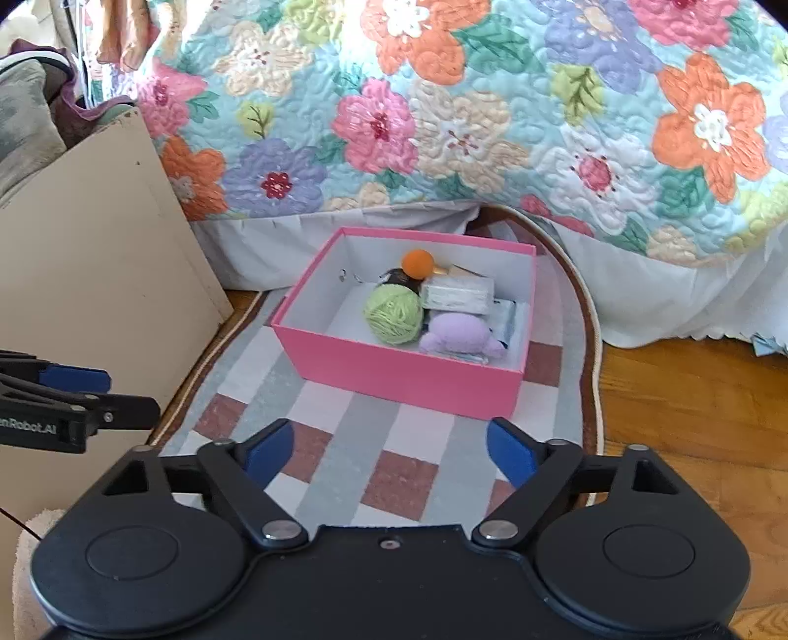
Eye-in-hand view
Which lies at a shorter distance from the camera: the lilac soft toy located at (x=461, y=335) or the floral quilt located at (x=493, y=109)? The floral quilt
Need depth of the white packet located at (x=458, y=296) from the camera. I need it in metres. Approx. 0.437 metres
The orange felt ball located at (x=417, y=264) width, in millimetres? Approx. 42 millimetres
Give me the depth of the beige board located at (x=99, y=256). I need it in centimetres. Approx. 33.4 centimetres
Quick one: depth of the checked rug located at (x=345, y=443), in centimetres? Approx. 41.5 centimetres
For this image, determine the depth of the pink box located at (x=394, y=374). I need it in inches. Approx. 15.5 inches
